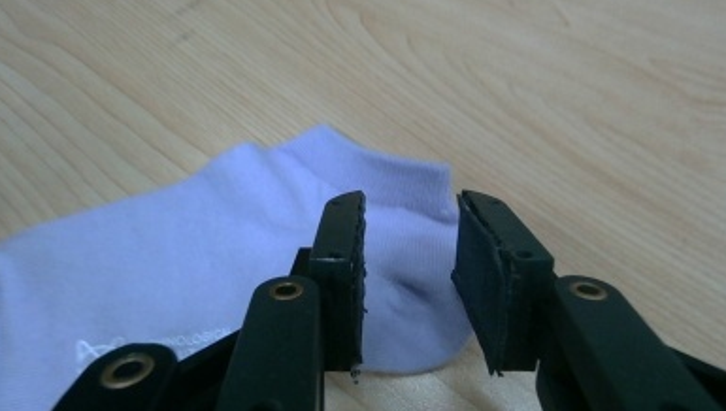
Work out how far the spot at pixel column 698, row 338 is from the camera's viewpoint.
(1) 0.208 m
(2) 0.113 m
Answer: (2)
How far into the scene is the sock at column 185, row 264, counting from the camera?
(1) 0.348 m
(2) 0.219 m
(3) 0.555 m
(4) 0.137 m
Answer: (4)
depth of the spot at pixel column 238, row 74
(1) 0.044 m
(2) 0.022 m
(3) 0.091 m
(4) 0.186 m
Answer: (4)
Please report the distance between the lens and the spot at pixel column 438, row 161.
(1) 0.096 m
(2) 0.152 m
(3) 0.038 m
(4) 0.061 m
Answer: (2)
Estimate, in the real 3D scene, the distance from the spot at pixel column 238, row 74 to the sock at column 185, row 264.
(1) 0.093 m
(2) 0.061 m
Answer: (1)
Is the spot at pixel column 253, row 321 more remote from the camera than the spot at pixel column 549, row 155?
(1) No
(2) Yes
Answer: (1)
